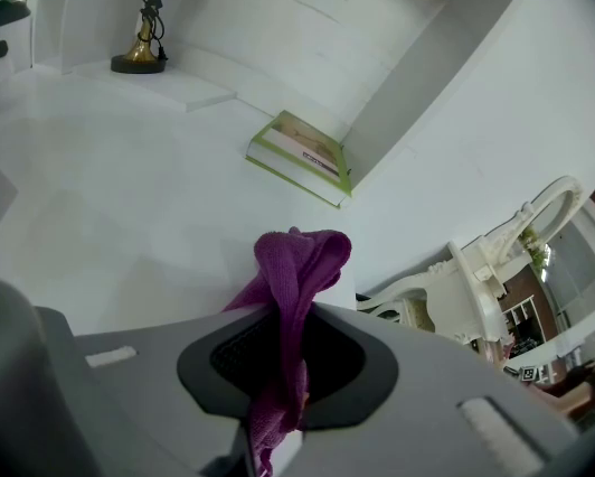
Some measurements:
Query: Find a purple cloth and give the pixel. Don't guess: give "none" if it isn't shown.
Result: 295,273
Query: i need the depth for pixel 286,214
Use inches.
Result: 7.5 in
